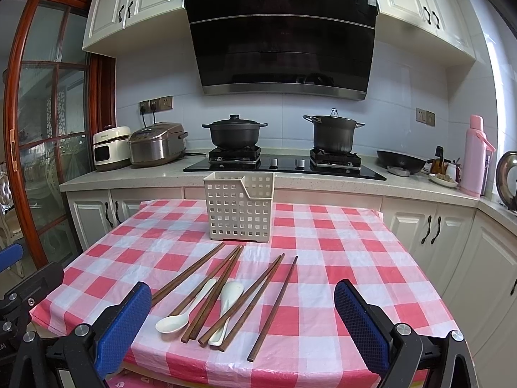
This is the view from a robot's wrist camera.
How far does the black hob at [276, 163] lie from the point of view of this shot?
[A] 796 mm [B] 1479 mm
[A]
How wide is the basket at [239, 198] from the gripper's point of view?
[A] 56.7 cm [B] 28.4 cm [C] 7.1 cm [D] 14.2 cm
[D]
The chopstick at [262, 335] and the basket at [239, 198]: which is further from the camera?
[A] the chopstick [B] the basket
[B]
